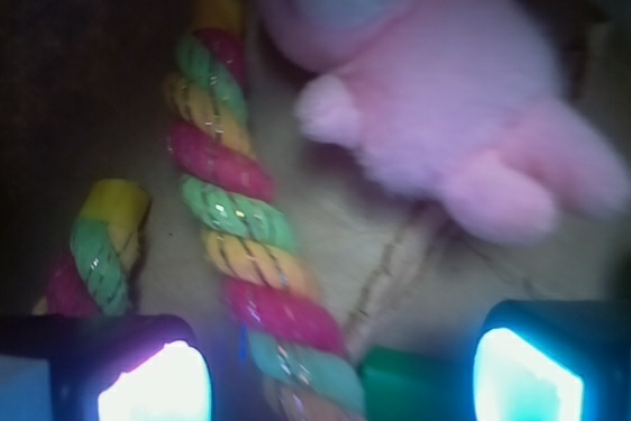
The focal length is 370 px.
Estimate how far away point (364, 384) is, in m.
0.085
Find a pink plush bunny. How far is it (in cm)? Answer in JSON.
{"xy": [437, 85], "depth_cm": 6.5}
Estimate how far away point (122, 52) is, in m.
0.091
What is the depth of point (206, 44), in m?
0.080
